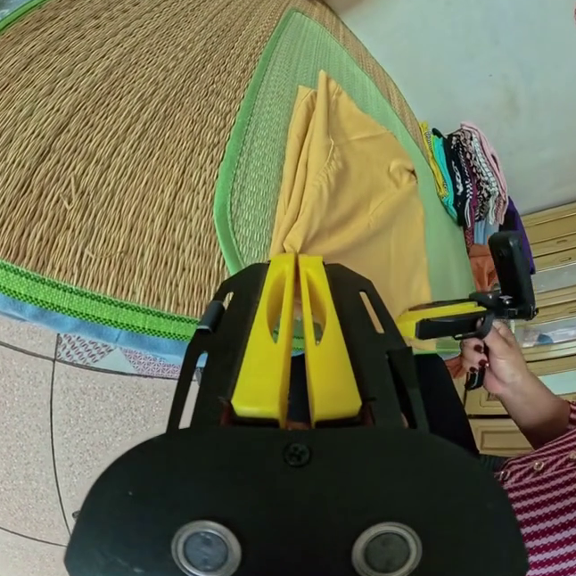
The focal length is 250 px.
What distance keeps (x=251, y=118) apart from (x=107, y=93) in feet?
0.65

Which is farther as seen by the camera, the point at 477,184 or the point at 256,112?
the point at 477,184

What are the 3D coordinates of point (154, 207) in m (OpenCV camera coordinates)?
(-0.123, -0.071, 0.203)

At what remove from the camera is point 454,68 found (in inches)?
31.23

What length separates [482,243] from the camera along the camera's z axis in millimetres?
1454

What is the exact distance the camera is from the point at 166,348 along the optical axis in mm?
219

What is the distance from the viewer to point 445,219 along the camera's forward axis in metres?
1.13

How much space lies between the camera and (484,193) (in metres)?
0.96

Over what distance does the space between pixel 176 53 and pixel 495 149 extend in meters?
2.03

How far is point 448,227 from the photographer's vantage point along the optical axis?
114.2 cm

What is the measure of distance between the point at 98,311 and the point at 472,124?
169.1 centimetres

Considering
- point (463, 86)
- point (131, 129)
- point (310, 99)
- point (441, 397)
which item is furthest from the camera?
point (463, 86)

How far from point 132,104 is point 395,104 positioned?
1183 millimetres

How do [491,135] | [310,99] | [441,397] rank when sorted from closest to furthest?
[310,99], [441,397], [491,135]

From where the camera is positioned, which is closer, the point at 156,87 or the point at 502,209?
the point at 156,87

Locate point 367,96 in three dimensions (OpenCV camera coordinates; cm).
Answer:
(27.0, -64.8, 66.8)

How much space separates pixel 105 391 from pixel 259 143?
92.6 centimetres

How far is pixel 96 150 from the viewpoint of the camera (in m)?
0.16

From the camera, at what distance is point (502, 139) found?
1.12 meters

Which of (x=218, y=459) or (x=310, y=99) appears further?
(x=310, y=99)

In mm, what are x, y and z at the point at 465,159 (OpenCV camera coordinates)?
(961, -677, 1021)

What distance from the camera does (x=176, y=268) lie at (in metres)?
0.21

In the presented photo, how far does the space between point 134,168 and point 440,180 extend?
1.45 meters
